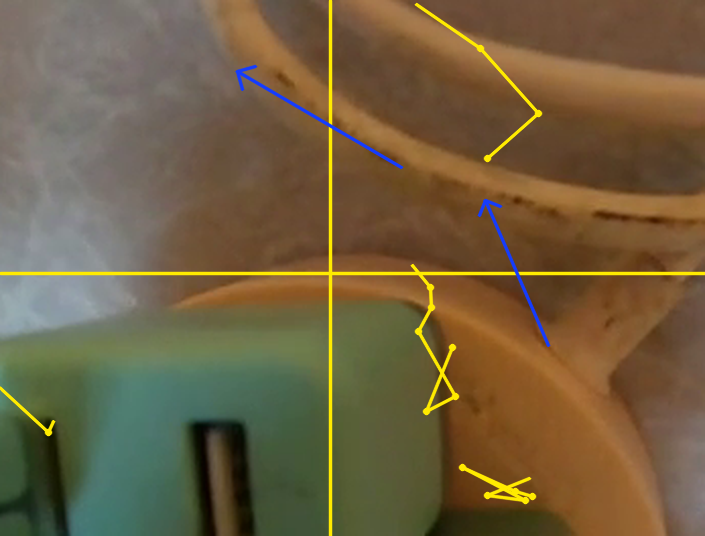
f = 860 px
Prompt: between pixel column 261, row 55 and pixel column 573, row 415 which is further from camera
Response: pixel column 261, row 55

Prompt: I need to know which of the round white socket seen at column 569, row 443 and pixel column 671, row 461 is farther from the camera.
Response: pixel column 671, row 461

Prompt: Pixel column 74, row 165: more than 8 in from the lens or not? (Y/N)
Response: N

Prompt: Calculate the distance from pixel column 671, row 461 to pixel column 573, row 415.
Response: roughly 1.4 in

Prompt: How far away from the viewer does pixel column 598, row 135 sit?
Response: roughly 4.9 in

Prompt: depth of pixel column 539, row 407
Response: roughly 4.1 in

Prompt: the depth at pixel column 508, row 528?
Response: roughly 3.9 in

